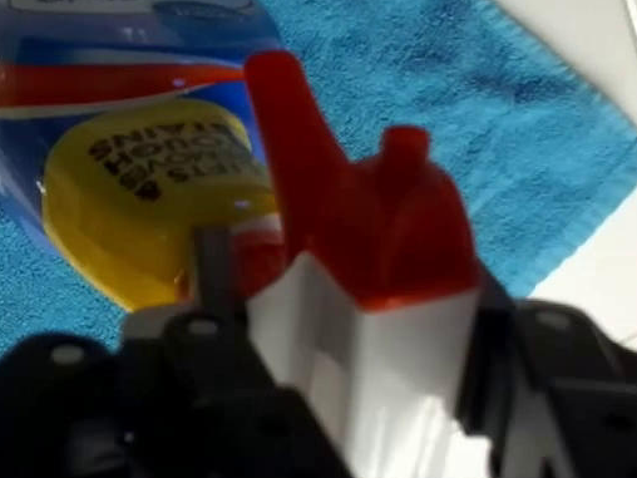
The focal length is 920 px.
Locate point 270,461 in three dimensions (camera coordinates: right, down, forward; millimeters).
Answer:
(-5, 22, 95)

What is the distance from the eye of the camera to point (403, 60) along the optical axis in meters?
0.414

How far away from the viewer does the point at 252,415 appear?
10.2 cm

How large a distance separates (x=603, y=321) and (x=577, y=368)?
420 mm

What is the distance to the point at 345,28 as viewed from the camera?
398mm

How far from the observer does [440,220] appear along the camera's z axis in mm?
154

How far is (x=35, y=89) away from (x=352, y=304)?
13.2cm

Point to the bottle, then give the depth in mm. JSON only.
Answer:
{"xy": [103, 89], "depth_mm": 234}

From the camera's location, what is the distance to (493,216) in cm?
46.7

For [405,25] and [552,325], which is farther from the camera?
[405,25]

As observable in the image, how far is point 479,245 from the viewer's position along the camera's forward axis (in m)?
0.475

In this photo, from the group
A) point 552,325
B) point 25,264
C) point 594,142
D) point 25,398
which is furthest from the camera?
point 594,142

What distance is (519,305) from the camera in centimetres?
14.0

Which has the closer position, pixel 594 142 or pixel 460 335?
pixel 460 335

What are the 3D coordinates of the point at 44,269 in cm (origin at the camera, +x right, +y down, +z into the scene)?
(-12.4, 1.4, 40.7)

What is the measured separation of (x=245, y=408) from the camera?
0.337ft

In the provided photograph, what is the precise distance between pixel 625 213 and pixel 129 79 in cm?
33.0

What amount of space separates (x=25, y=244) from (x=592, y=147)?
0.272 m
